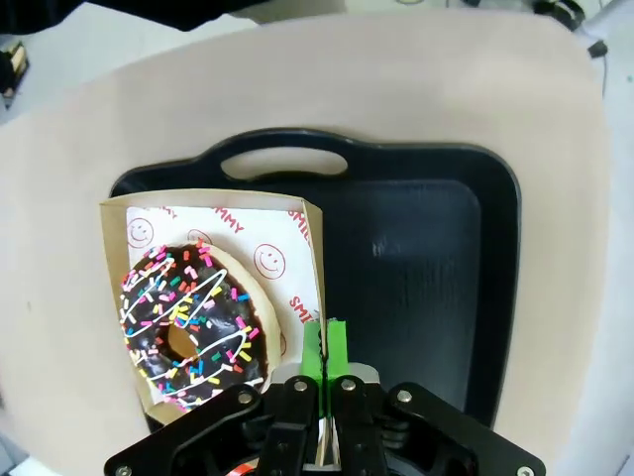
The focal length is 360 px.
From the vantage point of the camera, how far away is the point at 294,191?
23.3cm

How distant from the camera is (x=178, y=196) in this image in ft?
0.565

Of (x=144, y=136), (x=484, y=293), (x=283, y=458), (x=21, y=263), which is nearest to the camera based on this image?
(x=283, y=458)

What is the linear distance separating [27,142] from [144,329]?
0.326 m

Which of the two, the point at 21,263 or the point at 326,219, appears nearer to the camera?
the point at 326,219

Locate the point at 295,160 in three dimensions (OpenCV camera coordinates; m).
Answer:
(-0.014, -0.056, 0.227)

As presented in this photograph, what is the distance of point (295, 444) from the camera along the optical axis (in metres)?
0.077

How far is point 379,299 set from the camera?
0.230 m

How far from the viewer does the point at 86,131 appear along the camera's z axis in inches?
10.80

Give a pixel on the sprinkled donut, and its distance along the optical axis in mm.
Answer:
(189, 322), 154 mm

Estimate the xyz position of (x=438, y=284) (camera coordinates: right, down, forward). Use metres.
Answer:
(0.077, 0.024, 0.219)

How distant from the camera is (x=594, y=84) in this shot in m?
0.172

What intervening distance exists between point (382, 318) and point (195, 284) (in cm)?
12.8

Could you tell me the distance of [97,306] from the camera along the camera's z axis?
0.305m

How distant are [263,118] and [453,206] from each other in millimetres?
138

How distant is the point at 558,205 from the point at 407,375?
0.154 metres

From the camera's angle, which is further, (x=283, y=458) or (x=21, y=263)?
(x=21, y=263)

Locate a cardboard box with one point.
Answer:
[310,260]

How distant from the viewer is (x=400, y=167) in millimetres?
208
